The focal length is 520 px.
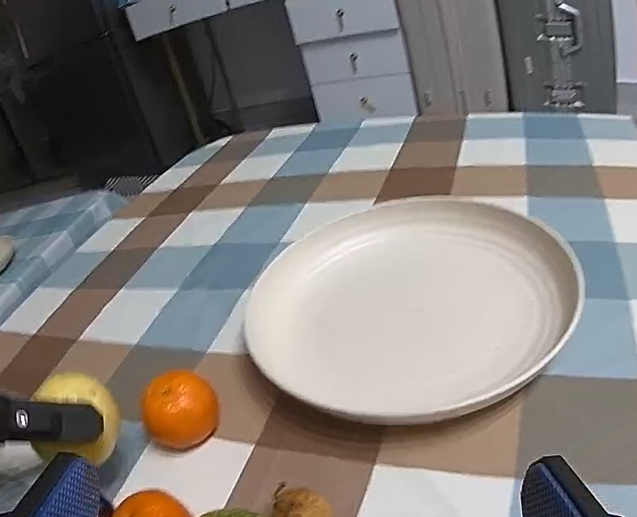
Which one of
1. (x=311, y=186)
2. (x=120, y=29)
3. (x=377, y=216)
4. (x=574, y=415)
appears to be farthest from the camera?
(x=120, y=29)

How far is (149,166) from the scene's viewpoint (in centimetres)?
233.4

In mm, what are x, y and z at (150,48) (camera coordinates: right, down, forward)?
(-760, -987, 2148)

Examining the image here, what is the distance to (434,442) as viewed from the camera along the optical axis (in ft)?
0.783

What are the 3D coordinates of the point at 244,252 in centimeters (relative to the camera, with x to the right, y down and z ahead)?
(-6.4, -0.5, 44.5)

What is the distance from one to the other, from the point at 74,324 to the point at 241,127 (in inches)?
88.41

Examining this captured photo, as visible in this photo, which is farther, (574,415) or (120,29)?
(120,29)

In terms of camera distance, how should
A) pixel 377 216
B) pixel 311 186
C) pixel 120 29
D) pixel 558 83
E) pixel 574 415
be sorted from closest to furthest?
pixel 574 415 < pixel 377 216 < pixel 311 186 < pixel 558 83 < pixel 120 29

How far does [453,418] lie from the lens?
24.9 cm

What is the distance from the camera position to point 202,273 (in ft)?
1.411

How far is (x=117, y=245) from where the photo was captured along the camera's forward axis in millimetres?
530

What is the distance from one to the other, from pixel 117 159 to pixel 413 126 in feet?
6.950

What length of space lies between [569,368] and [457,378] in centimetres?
6.5

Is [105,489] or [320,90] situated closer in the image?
[105,489]

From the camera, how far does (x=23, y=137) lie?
262.4 centimetres

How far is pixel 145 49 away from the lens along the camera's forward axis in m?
2.119

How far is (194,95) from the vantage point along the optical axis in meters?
2.361

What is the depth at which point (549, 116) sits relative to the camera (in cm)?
56.0

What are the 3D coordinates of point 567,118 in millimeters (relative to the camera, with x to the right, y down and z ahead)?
(295, -174, 550)

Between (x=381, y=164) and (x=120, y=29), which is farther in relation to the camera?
(x=120, y=29)

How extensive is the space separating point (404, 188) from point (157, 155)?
2.013 m

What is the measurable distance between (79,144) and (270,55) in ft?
3.526

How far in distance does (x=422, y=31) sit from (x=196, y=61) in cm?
126.2
